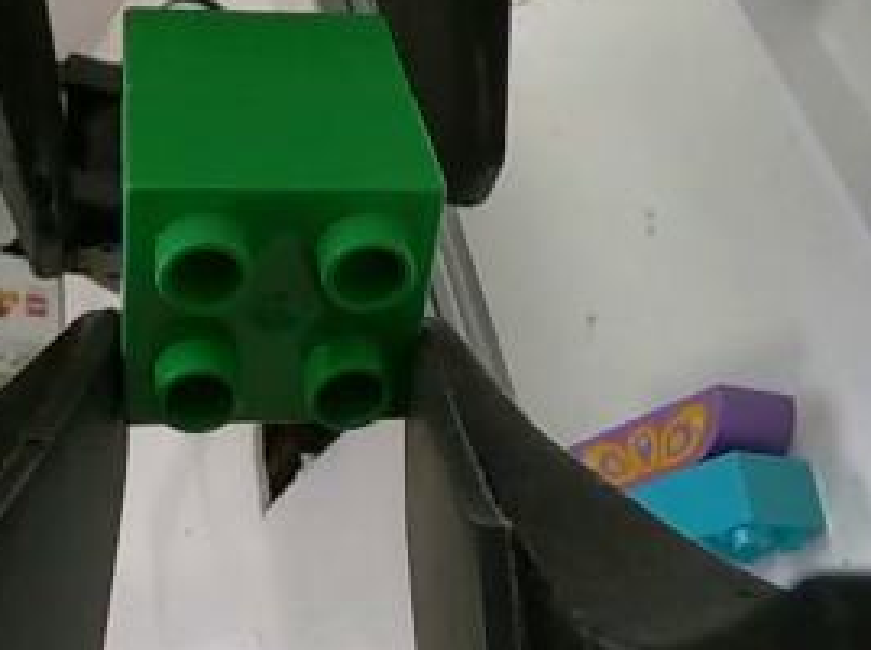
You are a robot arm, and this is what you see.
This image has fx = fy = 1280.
**Question:** Which way should the camera turn, right or left, for the green lego near (283, 195) to still be visible after whatever is at the centre of the current view has left the frame?
**Answer:** Left

**Question:** Stretching a string straight from the camera to each, which of the purple lego near (717, 422) or the green lego near (283, 195) needs more string?
**Answer:** The purple lego

**Question:** If the purple lego near (717, 422) were pushed to the left in the image, would it end up nearer the photo's centre?
**Answer:** Yes

**Question:** A gripper starting at the camera moves straight at a fixed speed. Which of the purple lego near (717, 422) or the green lego near (283, 195) takes more time to reach?
**Answer:** The purple lego

